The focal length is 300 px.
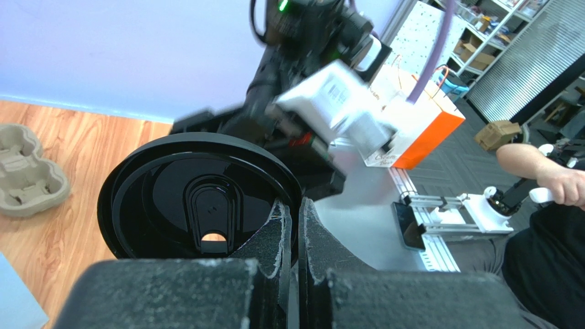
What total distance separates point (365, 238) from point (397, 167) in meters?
0.393

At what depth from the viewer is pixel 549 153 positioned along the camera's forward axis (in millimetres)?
870

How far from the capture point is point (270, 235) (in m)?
0.093

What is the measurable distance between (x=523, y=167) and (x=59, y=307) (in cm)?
117.7

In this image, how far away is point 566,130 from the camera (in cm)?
459.5

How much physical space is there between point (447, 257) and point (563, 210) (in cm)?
39.7

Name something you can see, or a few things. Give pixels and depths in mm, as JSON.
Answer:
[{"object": "grey pulp cup tray", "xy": [27, 171], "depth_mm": 558}]

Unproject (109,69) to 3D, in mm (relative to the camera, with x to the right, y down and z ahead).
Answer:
(-480, -250, 751)

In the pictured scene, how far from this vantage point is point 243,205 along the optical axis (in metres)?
0.149

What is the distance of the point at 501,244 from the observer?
3.424ft

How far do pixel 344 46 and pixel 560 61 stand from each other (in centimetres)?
468.7

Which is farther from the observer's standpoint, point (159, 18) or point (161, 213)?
point (159, 18)

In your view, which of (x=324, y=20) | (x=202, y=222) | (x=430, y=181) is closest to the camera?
(x=202, y=222)

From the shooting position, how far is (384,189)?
1002 mm

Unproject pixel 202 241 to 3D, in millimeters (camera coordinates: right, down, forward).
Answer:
(-48, 38, 152)

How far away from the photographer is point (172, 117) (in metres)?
0.890

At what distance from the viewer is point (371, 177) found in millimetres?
1020

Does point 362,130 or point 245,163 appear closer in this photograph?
point 245,163
